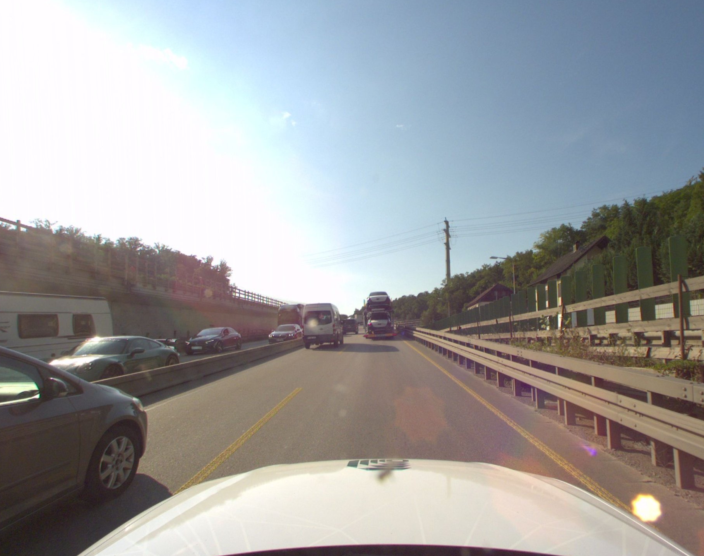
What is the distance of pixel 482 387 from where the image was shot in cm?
788

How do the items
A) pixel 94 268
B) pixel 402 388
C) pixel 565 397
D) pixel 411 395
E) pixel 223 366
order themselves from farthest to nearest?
pixel 94 268, pixel 223 366, pixel 402 388, pixel 411 395, pixel 565 397

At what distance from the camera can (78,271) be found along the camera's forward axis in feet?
66.7

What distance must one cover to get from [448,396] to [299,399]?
2921mm

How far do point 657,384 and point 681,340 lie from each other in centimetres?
131

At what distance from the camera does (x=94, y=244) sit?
842 inches

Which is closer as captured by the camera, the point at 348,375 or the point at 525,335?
the point at 525,335

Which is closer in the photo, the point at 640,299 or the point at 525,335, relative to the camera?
the point at 640,299

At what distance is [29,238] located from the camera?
17.6m

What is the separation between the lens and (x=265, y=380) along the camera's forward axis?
983 cm

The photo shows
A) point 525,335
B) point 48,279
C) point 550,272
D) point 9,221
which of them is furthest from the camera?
point 550,272

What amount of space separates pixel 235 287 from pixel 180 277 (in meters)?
11.8

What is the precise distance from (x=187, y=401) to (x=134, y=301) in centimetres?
2141

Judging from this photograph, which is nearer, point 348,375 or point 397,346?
point 348,375

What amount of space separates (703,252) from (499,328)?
7298 mm

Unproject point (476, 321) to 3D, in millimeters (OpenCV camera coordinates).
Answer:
(5488, 1919, 16118)

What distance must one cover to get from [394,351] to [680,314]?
13.4 m

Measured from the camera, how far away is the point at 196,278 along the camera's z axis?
33.1m

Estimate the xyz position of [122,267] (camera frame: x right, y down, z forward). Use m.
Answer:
(-13.61, -0.48, 23.33)

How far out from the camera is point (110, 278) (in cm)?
2259

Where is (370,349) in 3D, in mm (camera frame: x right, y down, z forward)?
(985, 3723, 19188)

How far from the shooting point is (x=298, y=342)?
2479cm

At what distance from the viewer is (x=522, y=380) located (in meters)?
6.40
